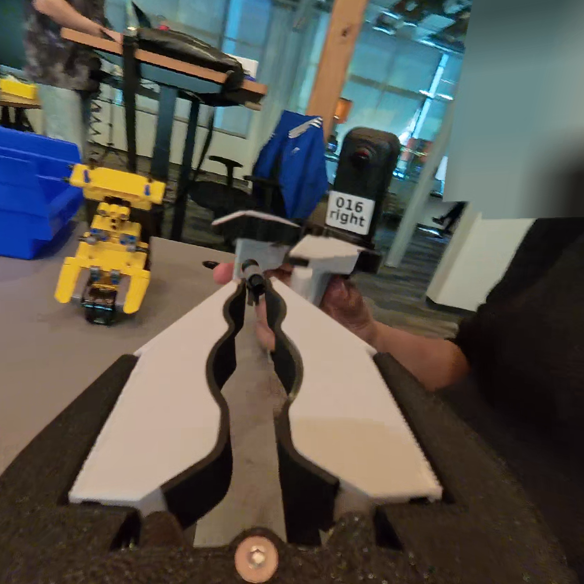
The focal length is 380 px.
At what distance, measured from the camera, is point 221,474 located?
0.226ft

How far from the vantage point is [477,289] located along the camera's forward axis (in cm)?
305.9

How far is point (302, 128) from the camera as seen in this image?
223.8 centimetres

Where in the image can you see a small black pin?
[254, 282]

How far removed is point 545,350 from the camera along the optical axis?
0.259 metres

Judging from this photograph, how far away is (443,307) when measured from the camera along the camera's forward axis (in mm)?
3230

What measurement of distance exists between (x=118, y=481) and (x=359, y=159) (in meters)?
0.297

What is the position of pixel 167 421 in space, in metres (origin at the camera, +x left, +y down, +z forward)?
(0.026, 0.027, 0.073)

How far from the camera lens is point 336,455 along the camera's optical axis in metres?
0.069

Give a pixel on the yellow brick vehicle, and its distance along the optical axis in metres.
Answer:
[107,254], 0.323 metres

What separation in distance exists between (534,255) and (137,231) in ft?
1.087

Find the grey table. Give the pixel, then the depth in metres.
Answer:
[3,323], 0.271 metres

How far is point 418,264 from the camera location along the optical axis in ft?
14.636

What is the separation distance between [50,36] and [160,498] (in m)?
2.741

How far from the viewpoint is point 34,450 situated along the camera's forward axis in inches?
2.55

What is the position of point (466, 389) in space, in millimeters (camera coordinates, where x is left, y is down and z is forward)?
(-144, 84, 326)

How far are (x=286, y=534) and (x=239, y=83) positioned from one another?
158.4cm
